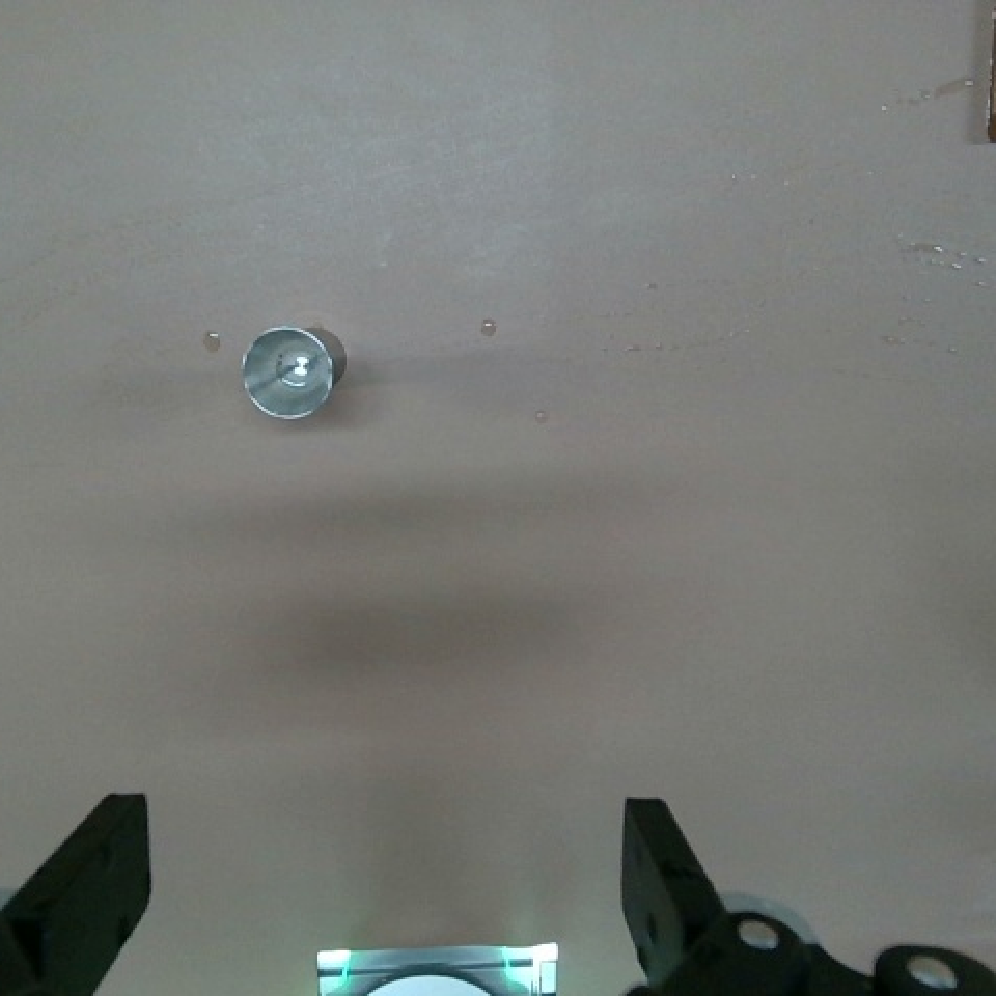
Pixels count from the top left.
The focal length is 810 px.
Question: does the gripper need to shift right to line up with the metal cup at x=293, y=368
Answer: No

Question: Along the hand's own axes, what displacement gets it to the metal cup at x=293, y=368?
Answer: 68 millimetres to the left / 112 millimetres up / 272 millimetres forward

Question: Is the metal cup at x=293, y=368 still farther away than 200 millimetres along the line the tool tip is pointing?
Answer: Yes

